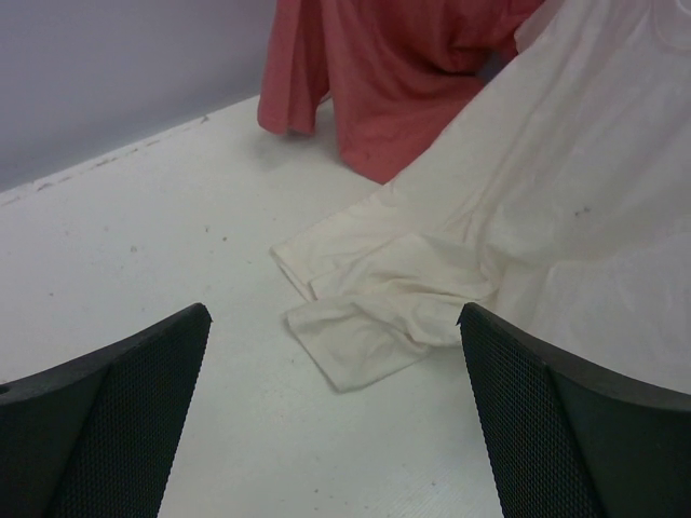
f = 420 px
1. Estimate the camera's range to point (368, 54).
23.2 inches
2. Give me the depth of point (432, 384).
19.5 inches
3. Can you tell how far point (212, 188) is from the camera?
22.8 inches
